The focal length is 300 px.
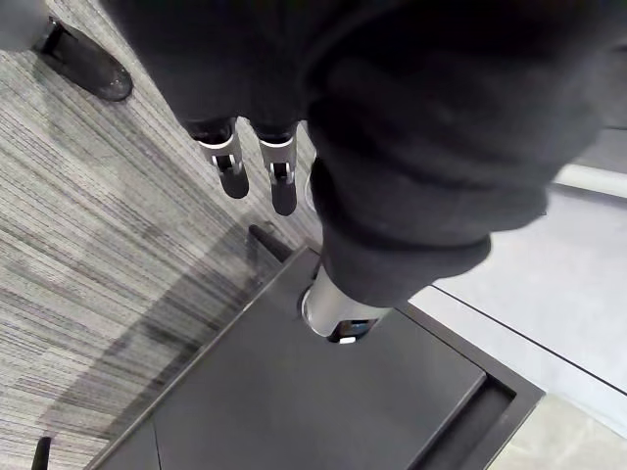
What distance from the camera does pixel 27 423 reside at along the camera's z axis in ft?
1.976

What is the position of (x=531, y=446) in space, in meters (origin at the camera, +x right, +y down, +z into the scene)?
(0.159, 0.150, 0.224)

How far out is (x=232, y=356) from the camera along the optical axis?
434 mm

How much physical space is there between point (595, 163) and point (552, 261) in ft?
1.051

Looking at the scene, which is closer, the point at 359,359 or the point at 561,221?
the point at 359,359

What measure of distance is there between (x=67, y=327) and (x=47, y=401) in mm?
179

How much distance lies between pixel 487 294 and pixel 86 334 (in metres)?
0.895

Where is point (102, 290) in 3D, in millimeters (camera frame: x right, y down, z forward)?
(-419, 84, 579)

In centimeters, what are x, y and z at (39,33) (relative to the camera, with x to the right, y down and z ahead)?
(-36.6, -28.0, 38.2)

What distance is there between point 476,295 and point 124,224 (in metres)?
0.803

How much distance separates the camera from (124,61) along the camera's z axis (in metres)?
0.467

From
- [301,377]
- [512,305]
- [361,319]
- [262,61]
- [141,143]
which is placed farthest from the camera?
[512,305]

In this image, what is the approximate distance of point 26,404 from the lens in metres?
0.588

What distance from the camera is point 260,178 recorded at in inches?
25.67

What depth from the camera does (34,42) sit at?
0.390 meters

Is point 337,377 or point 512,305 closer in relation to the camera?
point 337,377

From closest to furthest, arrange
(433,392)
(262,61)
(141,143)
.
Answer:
(262,61), (433,392), (141,143)

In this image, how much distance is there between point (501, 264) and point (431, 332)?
1.906 feet

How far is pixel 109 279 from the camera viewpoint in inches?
22.77

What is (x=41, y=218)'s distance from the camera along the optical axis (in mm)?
490

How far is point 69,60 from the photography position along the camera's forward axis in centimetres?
40.5

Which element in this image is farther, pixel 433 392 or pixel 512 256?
pixel 512 256

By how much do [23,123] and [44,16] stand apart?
0.154m
